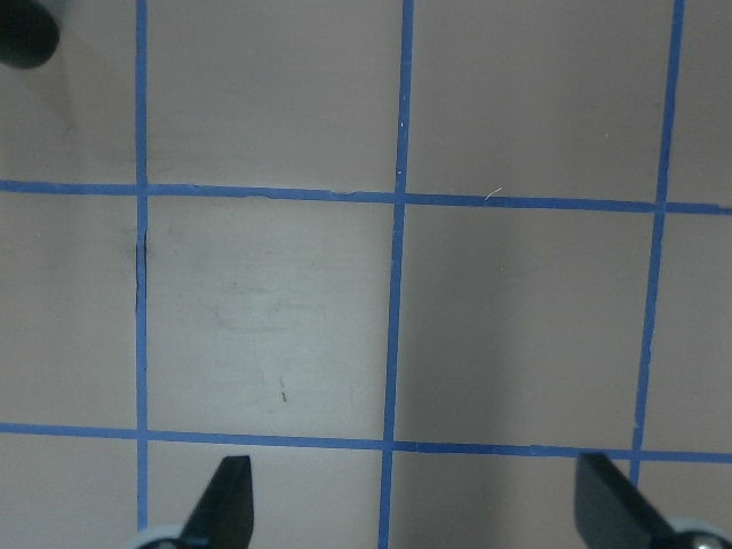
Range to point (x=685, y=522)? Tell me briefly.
The camera is separated from point (x=685, y=522) by 0.521 m.
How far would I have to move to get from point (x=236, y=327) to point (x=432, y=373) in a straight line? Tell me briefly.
The estimated distance from point (x=432, y=373) to point (x=236, y=327) is 0.194 m.
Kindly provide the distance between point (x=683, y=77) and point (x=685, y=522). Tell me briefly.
Point (x=685, y=522) lies at a distance from point (x=683, y=77) of about 0.428 m.
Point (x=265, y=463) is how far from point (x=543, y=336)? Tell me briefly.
The distance from point (x=543, y=336) to point (x=265, y=463) is 0.297 m.
